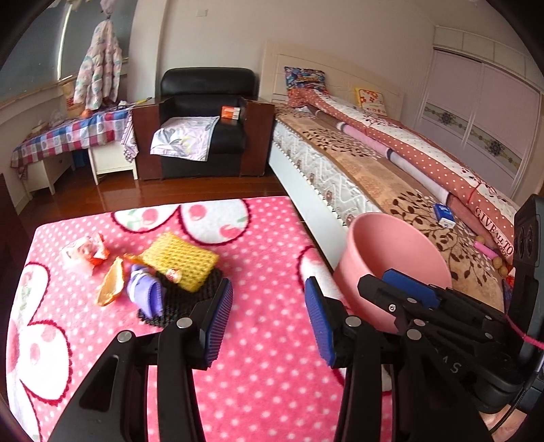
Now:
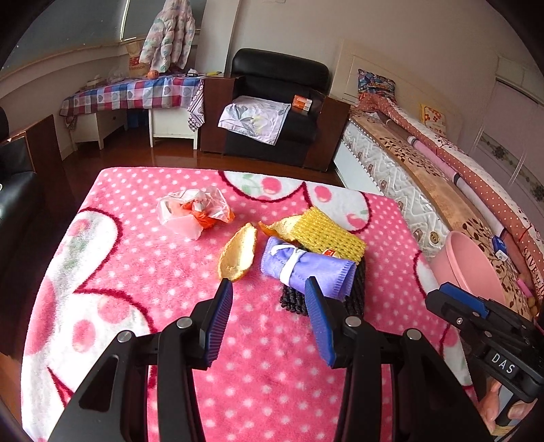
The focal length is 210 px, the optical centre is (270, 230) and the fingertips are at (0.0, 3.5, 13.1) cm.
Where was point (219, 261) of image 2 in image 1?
[100, 290]
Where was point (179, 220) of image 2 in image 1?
[76, 263]
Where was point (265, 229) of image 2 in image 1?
[130, 259]
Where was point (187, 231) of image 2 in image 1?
[84, 270]
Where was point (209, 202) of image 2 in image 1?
[93, 245]
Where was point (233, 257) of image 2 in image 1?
[111, 285]
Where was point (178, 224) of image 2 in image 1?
[78, 267]
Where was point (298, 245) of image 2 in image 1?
[151, 268]
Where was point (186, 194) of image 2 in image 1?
[77, 243]
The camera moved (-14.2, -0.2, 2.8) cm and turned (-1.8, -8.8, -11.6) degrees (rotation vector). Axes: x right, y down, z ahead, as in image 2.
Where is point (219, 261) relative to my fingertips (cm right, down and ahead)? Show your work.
In image 1: (100, 290)
Lens distortion: too large to triangulate
Estimated depth ≈ 19.4 cm
Right of the camera = (x − centre x) × depth / focal length = (219 − 270) × 19.4 / 210 = -4.7 cm
Down from the camera = (y − centre y) × depth / focal length = (261 − 230) × 19.4 / 210 = 2.9 cm
Offset = (right, down, depth) − fingertips = (-4.7, 2.9, 19.4) − (0.0, 3.5, 13.1) = (-4.7, -0.6, 6.3) cm
Would closing now pinch that exact spot? no
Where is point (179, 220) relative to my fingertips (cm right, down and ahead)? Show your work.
In image 1: (76, 263)
Lens distortion: too large to triangulate
Estimated depth ≈ 20.0 cm
Right of the camera ≈ -9.3 cm
Down from the camera ≈ -1.0 cm
Offset = (right, down, depth) − fingertips = (-9.3, -1.0, 20.0) − (0.0, 3.5, 13.1) = (-9.3, -4.5, 6.9) cm
Would closing now pinch that exact spot? no
